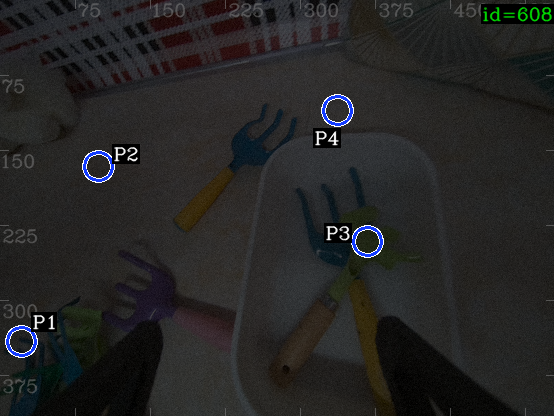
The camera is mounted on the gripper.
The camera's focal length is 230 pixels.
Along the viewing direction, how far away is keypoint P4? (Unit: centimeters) 35.0
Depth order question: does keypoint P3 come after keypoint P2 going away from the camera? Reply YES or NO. NO
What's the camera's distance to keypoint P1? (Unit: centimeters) 30.3
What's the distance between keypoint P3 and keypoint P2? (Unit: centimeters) 47.0
